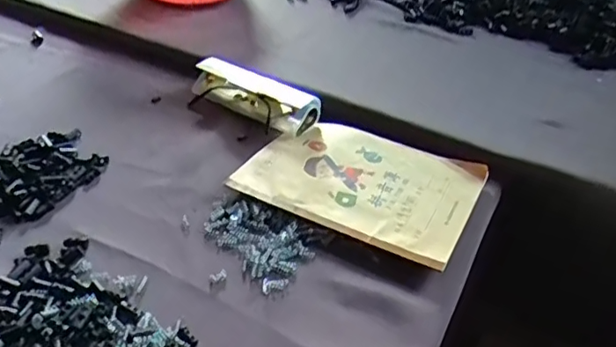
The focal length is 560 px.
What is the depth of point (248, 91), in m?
0.583
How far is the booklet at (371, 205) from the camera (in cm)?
51.3
